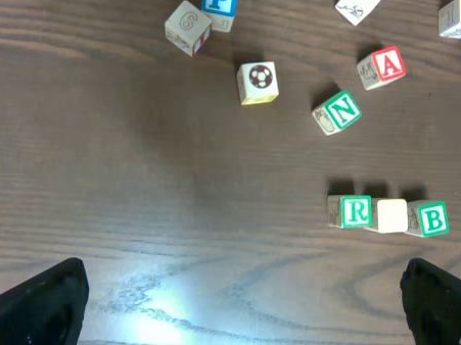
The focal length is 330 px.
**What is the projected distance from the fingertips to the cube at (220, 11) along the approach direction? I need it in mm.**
About 252 mm.

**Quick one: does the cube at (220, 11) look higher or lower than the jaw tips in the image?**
Higher.

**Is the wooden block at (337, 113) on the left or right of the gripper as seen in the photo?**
Right.

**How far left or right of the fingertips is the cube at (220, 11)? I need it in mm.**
Left 19 mm.

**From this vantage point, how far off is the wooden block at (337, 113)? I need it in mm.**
About 305 mm.

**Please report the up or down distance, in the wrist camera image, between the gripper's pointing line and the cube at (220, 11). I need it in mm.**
Up 63 mm.

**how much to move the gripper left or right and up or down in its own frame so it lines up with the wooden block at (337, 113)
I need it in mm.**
Right 89 mm / down 22 mm.

